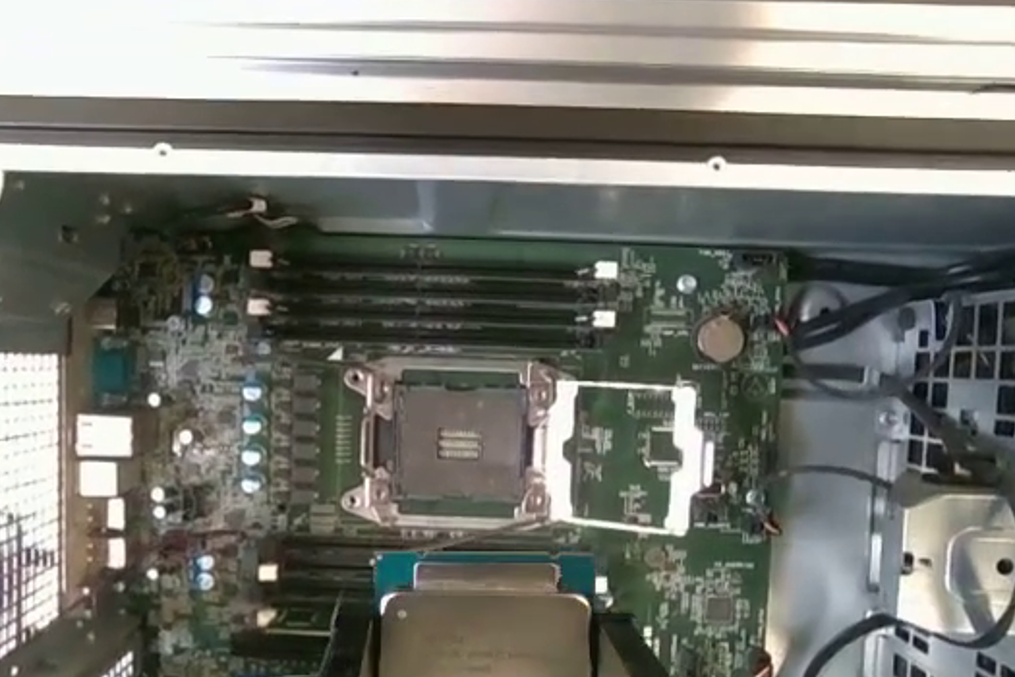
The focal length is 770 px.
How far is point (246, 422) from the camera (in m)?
0.338
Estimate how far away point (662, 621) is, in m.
0.350
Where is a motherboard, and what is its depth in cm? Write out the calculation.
Position in the image: (352, 397)
Opposite edges: (142, 464), (772, 464)
Size in the image = 772 - 142 = 630 px
Real size ≈ 28.6 cm
Distance = focal length * real size / size in the image = 770 * 28.6 / 630 = 35.0 cm
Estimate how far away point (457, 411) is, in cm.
34.2
